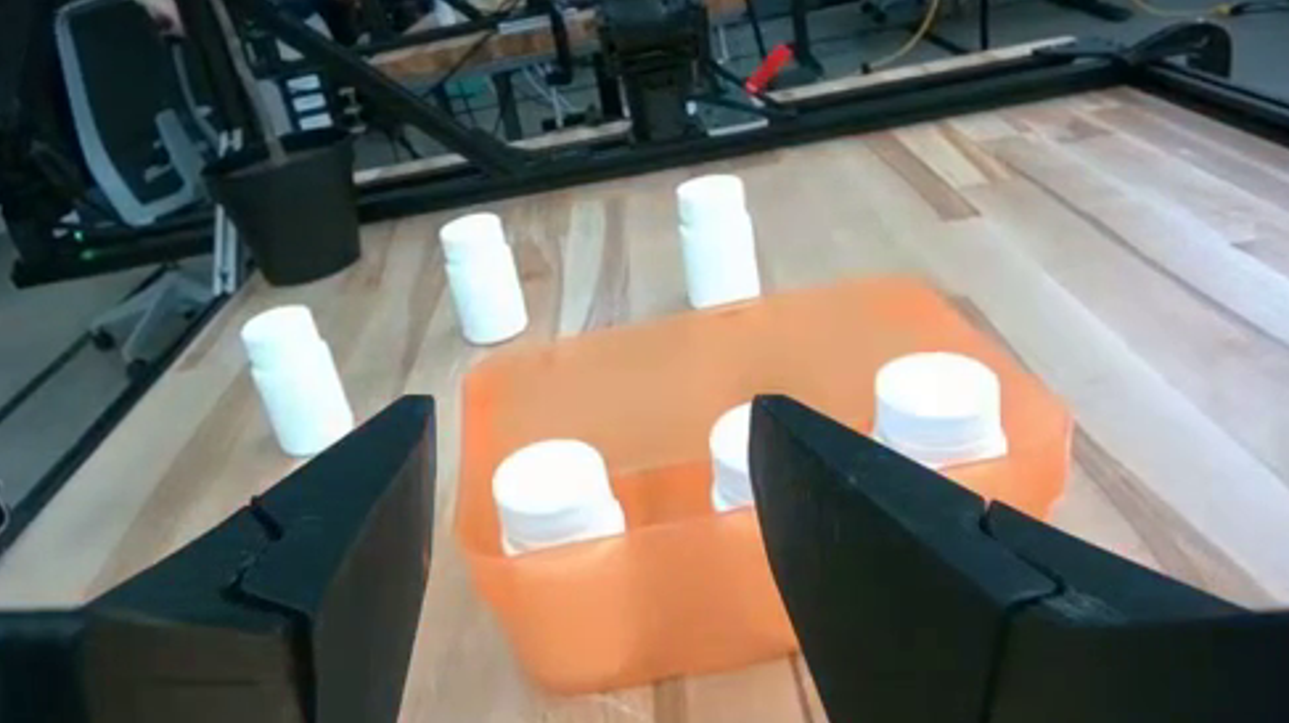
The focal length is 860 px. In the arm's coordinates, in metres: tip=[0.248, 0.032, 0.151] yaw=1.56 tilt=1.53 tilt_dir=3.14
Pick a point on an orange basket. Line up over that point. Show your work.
Orange basket: pixel (631, 607)
Where the gripper would land: below the image
Error right in the image ≈ -0.013 m
Error up in the image ≈ 0.106 m
Image right, in the arm's axes = (cos(yaw), sin(yaw)) = (cos(1.56), sin(1.56)) = (0.011, 1.000)
Image up, in the arm's axes = (-sin(yaw), cos(yaw)) = (-1.000, 0.011)
Move = error right × image right + error up × image up = -0.013 × (0.011, 1.000) + 0.106 × (-1.000, 0.011) = (-0.106, -0.012) m
Goal = tip + move = (0.248, 0.032) + (-0.106, -0.012) = (0.142, 0.020) m
Distance to move = √((-0.106)² + (-0.012)²) = 0.107 m
Lined up to begin with (within 0.02 m)? 0.107 ≥ 0.02, so no
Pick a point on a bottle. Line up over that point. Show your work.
Bottle: pixel (289, 356)
Where the gripper would land: below the image
Error right in the image ≈ -0.161 m
Error up in the image ≈ 0.289 m
Image right, in the arm's axes = (cos(yaw), sin(yaw)) = (cos(1.56), sin(1.56)) = (0.011, 1.000)
Image up, in the arm's axes = (-sin(yaw), cos(yaw)) = (-1.000, 0.011)
Move = error right × image right + error up × image up = -0.161 × (0.011, 1.000) + 0.289 × (-1.000, 0.011) = (-0.291, -0.158) m
Goal = tip + move = (0.248, 0.032) + (-0.291, -0.158) = (-0.043, -0.126) m
Distance to move = √((-0.291)² + (-0.158)²) = 0.331 m
Lined up to begin with (within 0.02 m)? 0.331 ≥ 0.02, so no
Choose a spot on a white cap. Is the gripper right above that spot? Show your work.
White cap: pixel (938, 387)
Where the gripper would land: below the image
Error right in the image ≈ 0.093 m
Error up in the image ≈ 0.137 m
Image right, in the arm's axes = (cos(yaw), sin(yaw)) = (cos(1.56), sin(1.56)) = (0.011, 1.000)
Image up, in the arm's axes = (-sin(yaw), cos(yaw)) = (-1.000, 0.011)
Move = error right × image right + error up × image up = 0.093 × (0.011, 1.000) + 0.137 × (-1.000, 0.011) = (-0.136, 0.095) m
Goal = tip + move = (0.248, 0.032) + (-0.136, 0.095) = (0.112, 0.127) m
Distance to move = √((-0.136)² + 0.095²) = 0.166 m
Lined up (within 0.02 m)? 0.166 ≥ 0.02, so no
